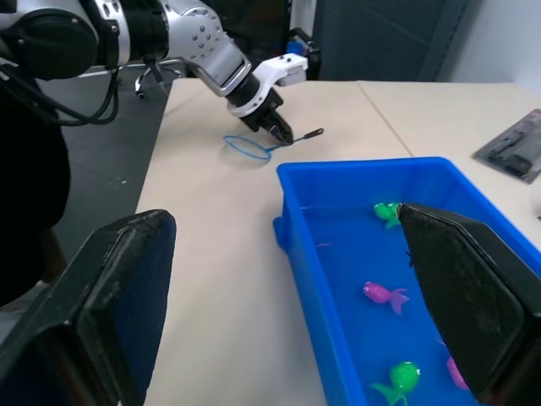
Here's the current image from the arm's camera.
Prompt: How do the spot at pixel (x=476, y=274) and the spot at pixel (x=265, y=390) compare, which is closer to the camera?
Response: the spot at pixel (x=476, y=274)

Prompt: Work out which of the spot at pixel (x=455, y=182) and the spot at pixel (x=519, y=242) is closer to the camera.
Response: the spot at pixel (x=519, y=242)

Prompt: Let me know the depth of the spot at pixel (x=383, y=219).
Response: about 371 mm

